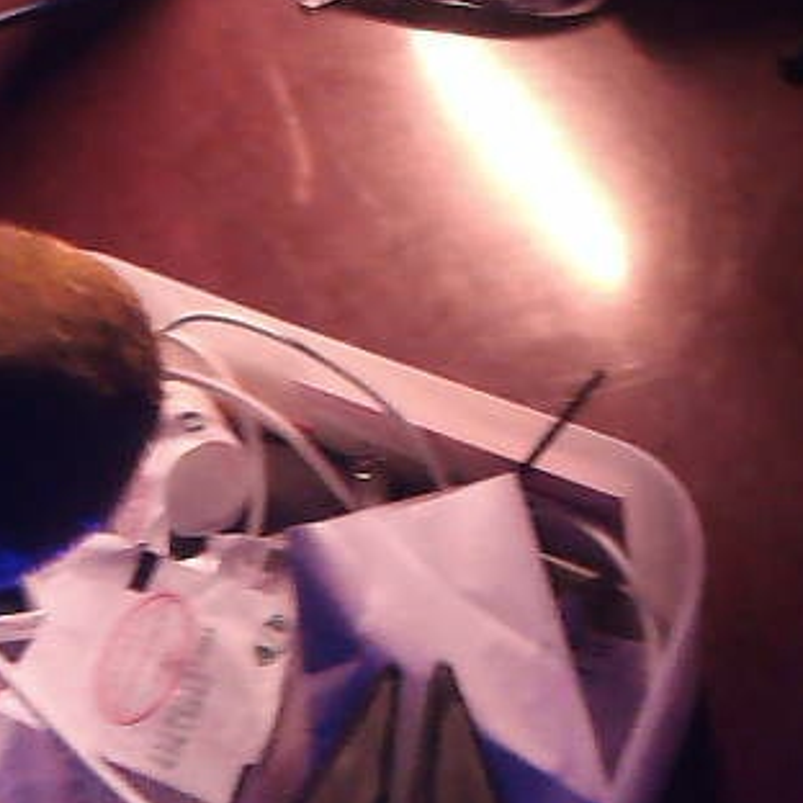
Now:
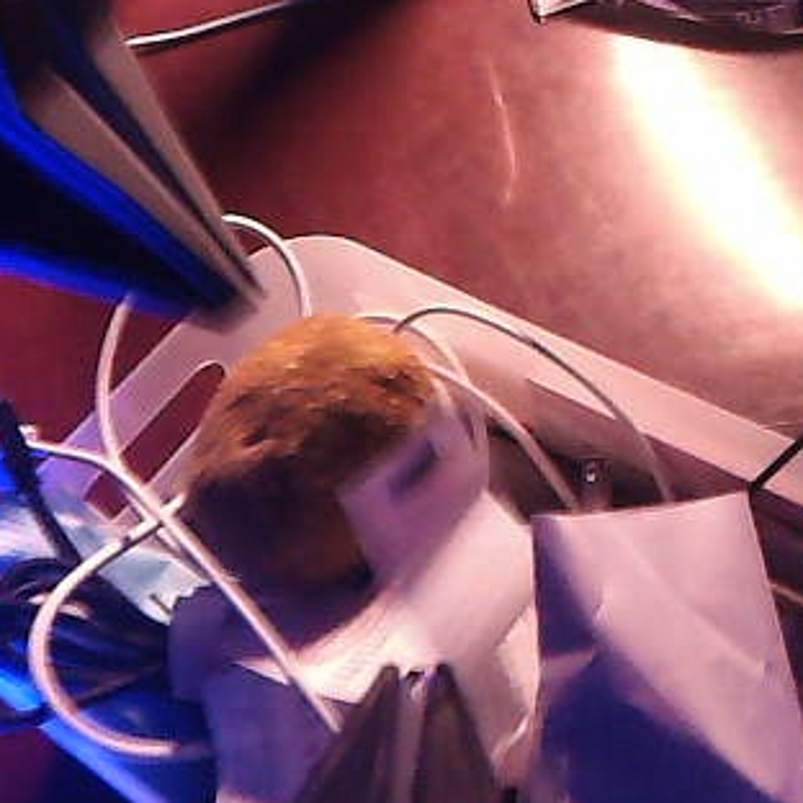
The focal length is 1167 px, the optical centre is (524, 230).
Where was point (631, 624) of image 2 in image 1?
[401, 622]
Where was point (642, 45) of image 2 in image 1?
[413, 33]
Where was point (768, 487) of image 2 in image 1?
[538, 466]
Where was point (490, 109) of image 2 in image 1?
[260, 106]
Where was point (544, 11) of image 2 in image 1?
[313, 3]
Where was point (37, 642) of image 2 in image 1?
out of view
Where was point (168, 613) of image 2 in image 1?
out of view
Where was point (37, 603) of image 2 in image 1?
out of view
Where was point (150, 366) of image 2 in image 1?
out of view
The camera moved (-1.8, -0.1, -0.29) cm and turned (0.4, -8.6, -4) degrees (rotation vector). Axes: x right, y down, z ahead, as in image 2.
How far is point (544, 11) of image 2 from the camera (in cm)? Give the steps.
Match in image 1: (313, 3)
Lens distortion: small
Without the rotation = (313, 3) rotated by (-0.4, 8.6, 4) degrees = (506, 7)
Disparity in x = 506 - 544 = -38 px
Pixels from centre = 506 - 524 = -18 px
Depth = (focal length · move right - pixels from centre · move ahead) / disparity = (1167 · (-1.8) - (-18) · (-0.29)) / (-38) = (-2100.6 - 5.22) / (-38) = -2105.82 / (-38) = 55.4 cm
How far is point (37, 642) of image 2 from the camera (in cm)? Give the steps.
Match in image 1: out of view, so can't triangulate
Depth by eye ≈ 27.7 cm
